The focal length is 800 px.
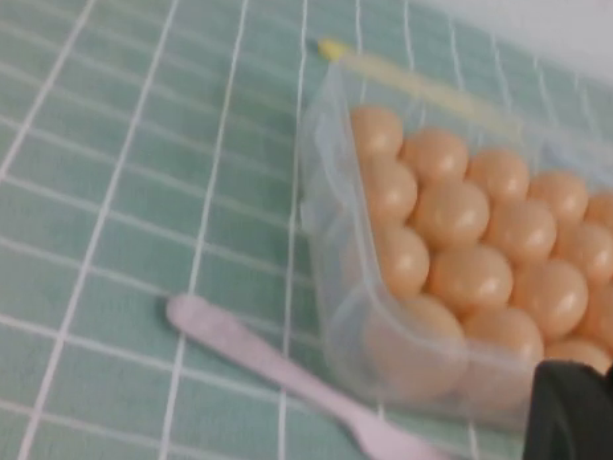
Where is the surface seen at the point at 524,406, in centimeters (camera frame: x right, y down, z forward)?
(9.9, 8.0, 36.7)

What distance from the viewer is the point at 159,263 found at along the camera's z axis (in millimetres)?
373

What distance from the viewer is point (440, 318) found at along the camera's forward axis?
361 mm

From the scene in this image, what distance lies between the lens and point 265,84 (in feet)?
1.773

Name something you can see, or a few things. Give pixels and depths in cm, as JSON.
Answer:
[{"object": "egg box", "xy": [330, 215], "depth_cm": 38.8}]

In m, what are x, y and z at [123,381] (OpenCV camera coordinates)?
(-0.072, 0.060, 0.317)

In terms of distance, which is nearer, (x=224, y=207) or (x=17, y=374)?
(x=17, y=374)

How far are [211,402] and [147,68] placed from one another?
24.3 centimetres

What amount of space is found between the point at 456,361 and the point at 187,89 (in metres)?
0.253

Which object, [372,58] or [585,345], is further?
[372,58]

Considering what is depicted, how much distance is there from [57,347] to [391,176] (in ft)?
0.656

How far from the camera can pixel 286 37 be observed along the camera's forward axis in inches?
23.84

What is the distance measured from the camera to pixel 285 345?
1.209ft

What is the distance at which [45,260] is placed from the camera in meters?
0.346

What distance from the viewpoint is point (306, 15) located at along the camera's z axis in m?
0.652

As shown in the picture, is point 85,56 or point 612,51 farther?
point 612,51

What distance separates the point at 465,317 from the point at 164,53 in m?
0.257

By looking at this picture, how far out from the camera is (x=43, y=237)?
0.355m
